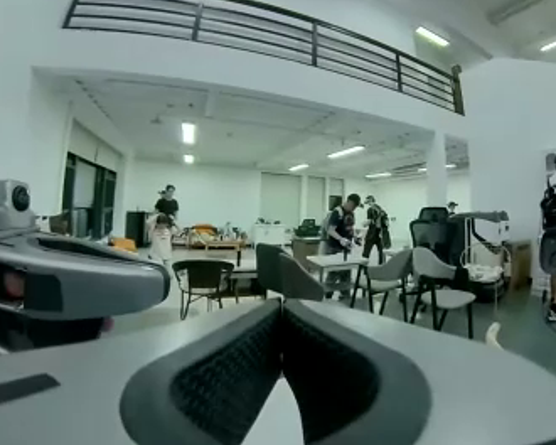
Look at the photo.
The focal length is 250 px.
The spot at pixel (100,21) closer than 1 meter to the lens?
No
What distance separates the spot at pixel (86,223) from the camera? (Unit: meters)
4.59 meters
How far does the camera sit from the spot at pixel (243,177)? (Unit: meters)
6.70 meters
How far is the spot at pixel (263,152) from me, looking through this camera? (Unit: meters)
5.82 meters
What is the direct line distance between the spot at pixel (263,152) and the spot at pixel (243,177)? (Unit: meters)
1.15 meters
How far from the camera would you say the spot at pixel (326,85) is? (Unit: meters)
2.87 meters
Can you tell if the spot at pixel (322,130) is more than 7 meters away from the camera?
No
